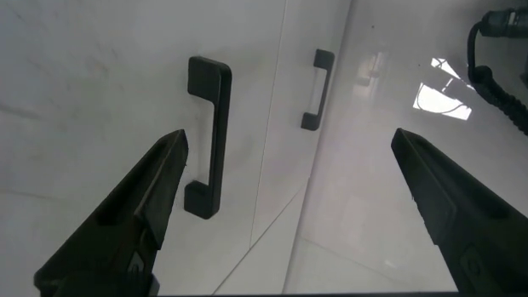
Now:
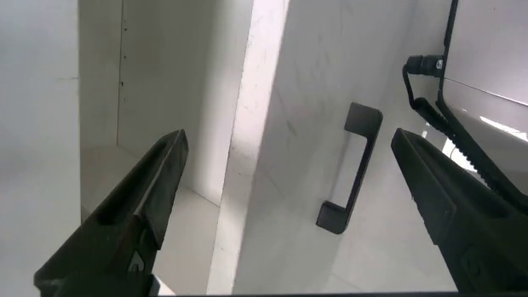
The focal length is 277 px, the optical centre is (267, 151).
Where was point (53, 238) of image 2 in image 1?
out of view
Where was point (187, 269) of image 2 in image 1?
out of view
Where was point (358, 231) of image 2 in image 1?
[382, 218]
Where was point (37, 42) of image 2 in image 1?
out of view
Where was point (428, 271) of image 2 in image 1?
hidden
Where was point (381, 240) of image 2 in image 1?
[410, 227]
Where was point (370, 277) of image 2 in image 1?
[396, 266]
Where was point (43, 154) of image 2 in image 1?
out of view
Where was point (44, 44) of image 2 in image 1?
out of view
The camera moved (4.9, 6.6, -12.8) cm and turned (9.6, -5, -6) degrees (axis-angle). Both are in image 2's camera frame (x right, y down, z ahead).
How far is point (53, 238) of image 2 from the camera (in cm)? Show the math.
Same point in image 1: out of view, so can't triangulate
Depth ≈ 22.4 cm
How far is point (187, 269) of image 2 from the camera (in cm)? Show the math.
Same point in image 1: out of view, so can't triangulate
Depth ≈ 26.3 cm
